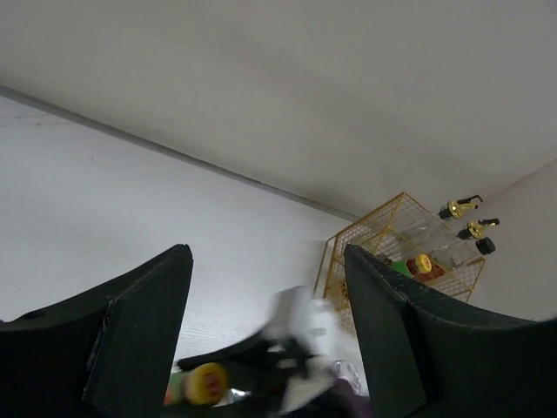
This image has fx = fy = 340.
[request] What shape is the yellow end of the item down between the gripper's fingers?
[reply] It looks round, like a short cylinder.
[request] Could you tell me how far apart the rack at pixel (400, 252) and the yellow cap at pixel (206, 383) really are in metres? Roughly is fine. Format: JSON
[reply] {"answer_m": 0.51}
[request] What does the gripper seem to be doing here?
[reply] It seems to be handling a bottle-like item near a wire basket that holds other bottles.
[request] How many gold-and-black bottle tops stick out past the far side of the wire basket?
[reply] Three
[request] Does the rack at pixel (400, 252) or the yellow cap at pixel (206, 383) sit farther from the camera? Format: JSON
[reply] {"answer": "rack"}
